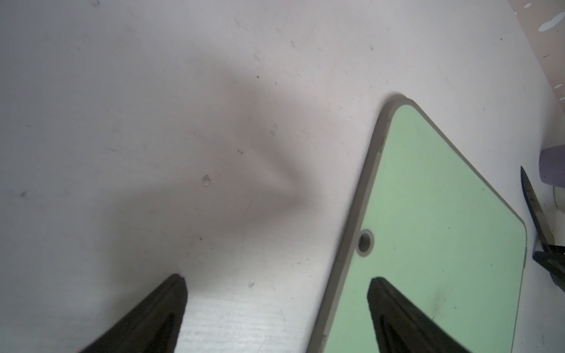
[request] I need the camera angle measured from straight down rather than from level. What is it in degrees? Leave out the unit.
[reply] 27
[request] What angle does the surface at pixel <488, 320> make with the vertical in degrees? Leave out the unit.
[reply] 89
